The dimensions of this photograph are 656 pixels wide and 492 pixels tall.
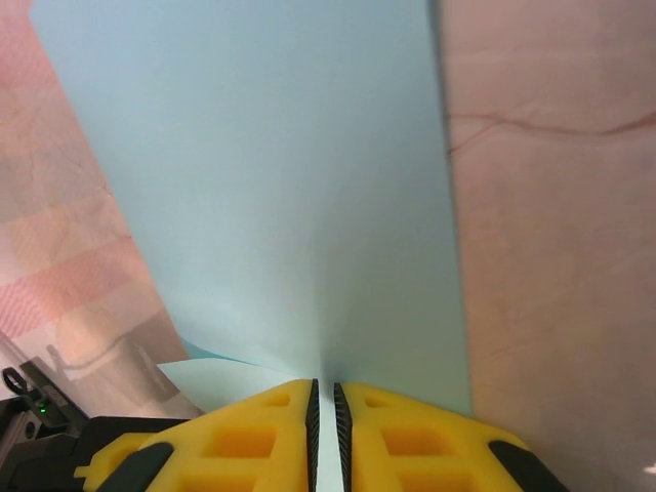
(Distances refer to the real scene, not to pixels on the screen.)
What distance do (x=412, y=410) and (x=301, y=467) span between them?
0.023m

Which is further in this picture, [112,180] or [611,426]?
[112,180]

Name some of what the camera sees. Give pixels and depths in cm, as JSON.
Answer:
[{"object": "paper", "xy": [297, 205], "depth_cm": 7.6}]

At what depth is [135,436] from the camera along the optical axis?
0.140 meters

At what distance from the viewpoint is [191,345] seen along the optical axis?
13.7 centimetres

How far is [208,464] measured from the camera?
5.7cm

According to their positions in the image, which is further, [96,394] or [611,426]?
[96,394]

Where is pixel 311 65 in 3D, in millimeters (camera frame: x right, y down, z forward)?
(-2, -28, 62)

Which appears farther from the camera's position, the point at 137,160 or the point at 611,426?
the point at 137,160

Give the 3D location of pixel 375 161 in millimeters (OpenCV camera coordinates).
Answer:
(8, -13, 62)

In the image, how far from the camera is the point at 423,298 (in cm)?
6.7

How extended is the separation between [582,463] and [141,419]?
139mm

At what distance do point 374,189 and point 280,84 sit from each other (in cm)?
2.4

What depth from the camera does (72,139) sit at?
129 millimetres

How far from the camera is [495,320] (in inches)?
2.38

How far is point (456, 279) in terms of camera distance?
6.2 cm

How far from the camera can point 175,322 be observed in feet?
0.449

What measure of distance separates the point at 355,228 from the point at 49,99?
117 millimetres
